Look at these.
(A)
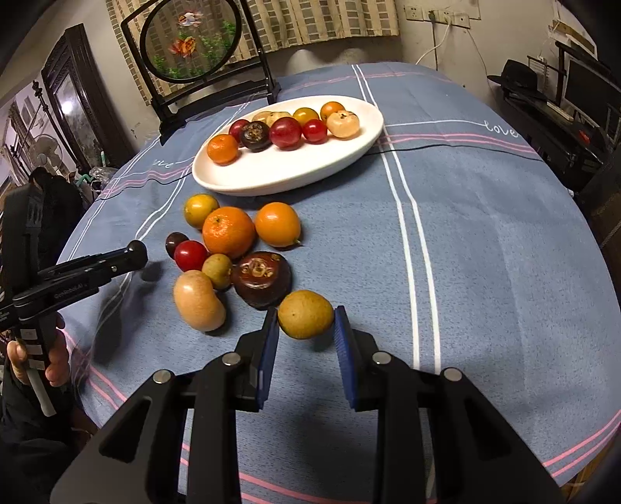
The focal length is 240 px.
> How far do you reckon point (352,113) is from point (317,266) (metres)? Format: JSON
{"estimate_m": 0.208}
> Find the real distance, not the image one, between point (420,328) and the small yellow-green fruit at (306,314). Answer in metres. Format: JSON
{"estimate_m": 0.075}
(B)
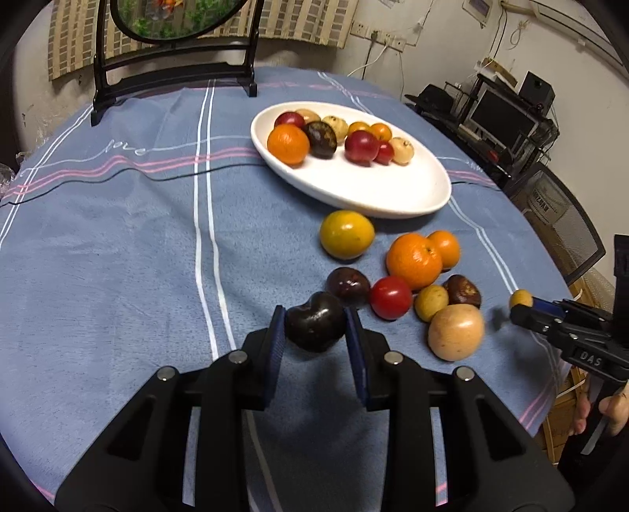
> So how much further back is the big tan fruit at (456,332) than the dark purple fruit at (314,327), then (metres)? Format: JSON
{"estimate_m": 0.026}
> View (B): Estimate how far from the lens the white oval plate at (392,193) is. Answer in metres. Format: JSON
{"estimate_m": 0.263}
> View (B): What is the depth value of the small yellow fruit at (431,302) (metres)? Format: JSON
{"estimate_m": 0.159}
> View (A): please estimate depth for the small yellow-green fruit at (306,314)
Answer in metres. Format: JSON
{"estimate_m": 0.109}
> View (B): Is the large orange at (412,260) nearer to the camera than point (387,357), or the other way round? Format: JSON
{"estimate": "point (387,357)"}
